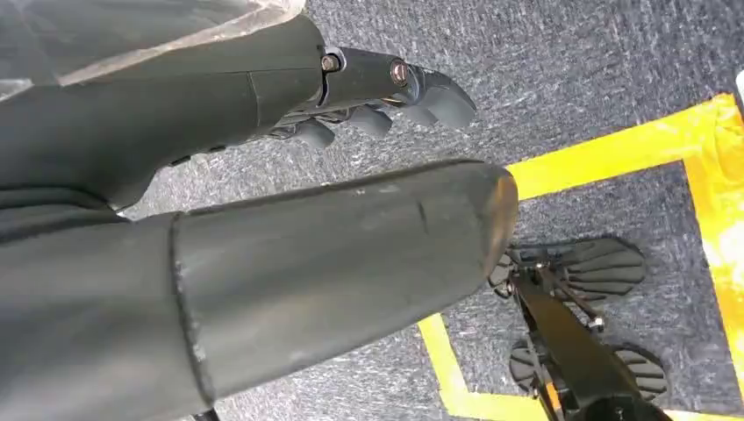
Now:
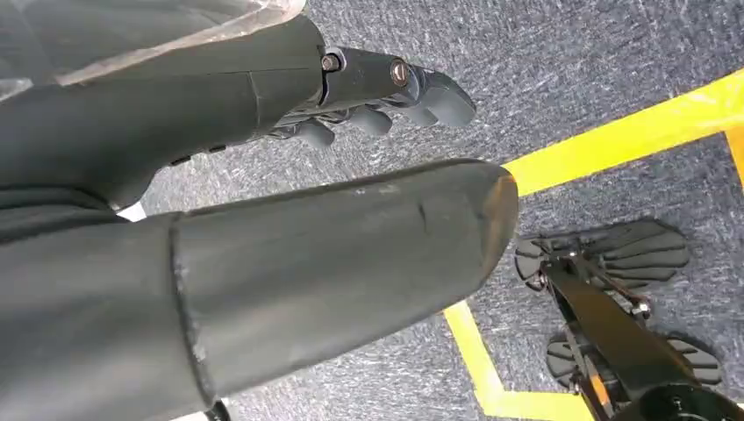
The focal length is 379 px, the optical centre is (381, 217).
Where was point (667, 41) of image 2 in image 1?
[637, 71]
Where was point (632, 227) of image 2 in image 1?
[595, 243]
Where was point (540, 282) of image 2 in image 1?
[508, 291]
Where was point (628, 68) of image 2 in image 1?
[601, 93]
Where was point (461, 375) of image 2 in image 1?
[428, 376]
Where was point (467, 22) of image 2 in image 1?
[453, 34]
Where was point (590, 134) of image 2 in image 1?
[562, 152]
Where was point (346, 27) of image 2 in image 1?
[335, 27]
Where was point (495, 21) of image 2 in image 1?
[480, 36]
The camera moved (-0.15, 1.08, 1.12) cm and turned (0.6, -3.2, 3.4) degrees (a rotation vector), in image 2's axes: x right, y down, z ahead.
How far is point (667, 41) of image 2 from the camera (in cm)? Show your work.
In image 1: (637, 71)
Lens distortion: small
Corrected for the turn = (637, 71) rotated by (-0.6, 3.2, -3.4) degrees = (658, 54)
Shift in y = 54 - 41 = 13 px
Pixels from centre = 54 - 217 = -163 px
Depth = (focal length × move down - pixels from centre × move ahead) / shift = (379 × 1.08 - (-163) × 1.12) / 13 = (409.32 - (-182.56)) / 13 = 591.88 / 13 = 45.5 cm
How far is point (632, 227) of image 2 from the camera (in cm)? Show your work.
In image 1: (595, 243)
Lens distortion: small
Corrected for the turn = (595, 243) rotated by (-0.6, 3.2, -3.4) degrees = (625, 234)
Shift in x = 625 - 632 = -7 px, too small to triangulate
Depth ≈ 52.8 cm
